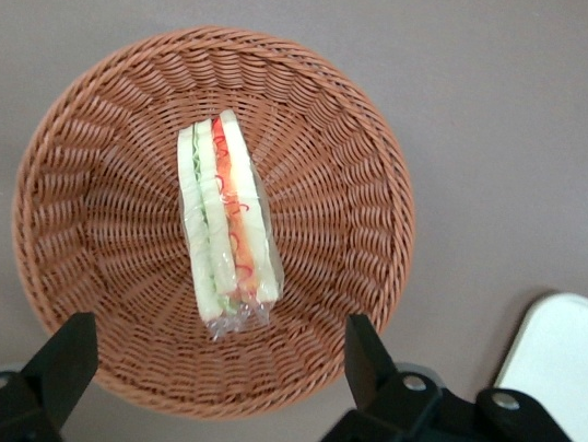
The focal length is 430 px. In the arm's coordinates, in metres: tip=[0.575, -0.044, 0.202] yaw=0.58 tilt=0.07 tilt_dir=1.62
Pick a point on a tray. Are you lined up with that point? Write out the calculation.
Tray: pixel (559, 360)
Going straight down, the gripper lands at: (228, 261)
Offset right in the picture ≈ 0.302 m
Offset up in the picture ≈ -0.136 m
Picture right, in the arm's axes = (cos(yaw), sin(yaw)) = (cos(0.58), sin(0.58)) = (0.836, 0.548)
Picture up, in the arm's axes = (-sin(yaw), cos(yaw)) = (-0.548, 0.836)
Move = offset right × picture right + offset up × picture up = 0.302 × (0.836, 0.548) + (-0.136) × (-0.548, 0.836) = (0.327, 0.052) m
Target = tip + move = (0.575, -0.044) + (0.327, 0.052) = (0.902, 0.008) m
Distance to move = √(0.327² + 0.052²) = 0.331 m
Lined up (within 0.02 m)? 0.331 ≥ 0.02, so no
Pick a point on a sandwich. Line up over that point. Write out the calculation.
Sandwich: pixel (227, 229)
Going straight down, the gripper lands at: (228, 261)
Offset right in the picture ≈ 0.000 m
Offset up in the picture ≈ 0.017 m
Picture right, in the arm's axes = (cos(yaw), sin(yaw)) = (cos(0.58), sin(0.58)) = (0.836, 0.548)
Picture up, in the arm's axes = (-sin(yaw), cos(yaw)) = (-0.548, 0.836)
Move = offset right × picture right + offset up × picture up = 0.000 × (0.836, 0.548) + 0.017 × (-0.548, 0.836) = (-0.009, 0.014) m
Target = tip + move = (0.575, -0.044) + (-0.009, 0.014) = (0.566, -0.030) m
Distance to move = √((-0.009)² + 0.014²) = 0.017 m
Lined up to begin with (within 0.02 m)? 0.017 < 0.02, so yes
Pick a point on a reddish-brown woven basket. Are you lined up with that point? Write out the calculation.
Reddish-brown woven basket: pixel (362, 147)
Going straight down, the gripper lands at: (228, 261)
Offset right in the picture ≈ 0.099 m
Offset up in the picture ≈ 0.064 m
Picture right, in the arm's axes = (cos(yaw), sin(yaw)) = (cos(0.58), sin(0.58)) = (0.836, 0.548)
Picture up, in the arm's axes = (-sin(yaw), cos(yaw)) = (-0.548, 0.836)
Move = offset right × picture right + offset up × picture up = 0.099 × (0.836, 0.548) + 0.064 × (-0.548, 0.836) = (0.048, 0.108) m
Target = tip + move = (0.575, -0.044) + (0.048, 0.108) = (0.623, 0.064) m
Distance to move = √(0.048² + 0.108²) = 0.118 m
Lined up (within 0.02 m)? 0.118 ≥ 0.02, so no
